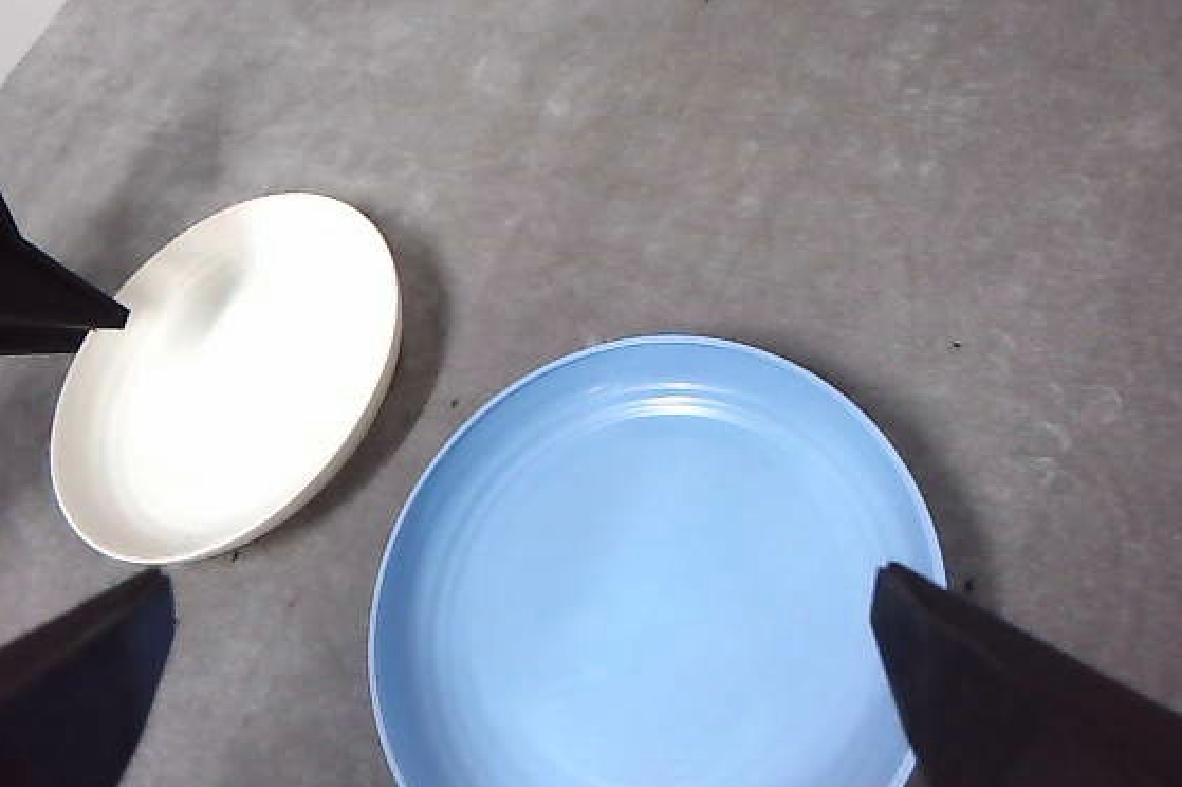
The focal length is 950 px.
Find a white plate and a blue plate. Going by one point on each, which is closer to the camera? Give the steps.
White plate: at (206, 417), depth ~ 47.2 cm
Blue plate: at (629, 682), depth ~ 32.7 cm
Depths: 32.7 < 47.2
Closer: blue plate
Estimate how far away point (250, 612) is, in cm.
41.1
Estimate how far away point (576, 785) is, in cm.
31.7
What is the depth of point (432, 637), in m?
0.356
